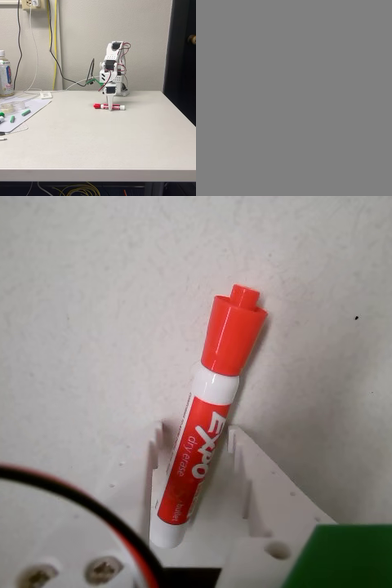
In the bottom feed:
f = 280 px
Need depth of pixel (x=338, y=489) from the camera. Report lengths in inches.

About 6 in

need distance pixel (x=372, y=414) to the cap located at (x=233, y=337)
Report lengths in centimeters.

About 8 cm

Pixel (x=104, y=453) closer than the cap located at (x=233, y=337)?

No

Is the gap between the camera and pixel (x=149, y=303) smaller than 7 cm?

No

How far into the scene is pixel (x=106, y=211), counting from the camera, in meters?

About 0.10 m

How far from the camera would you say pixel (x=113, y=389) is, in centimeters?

About 13 cm

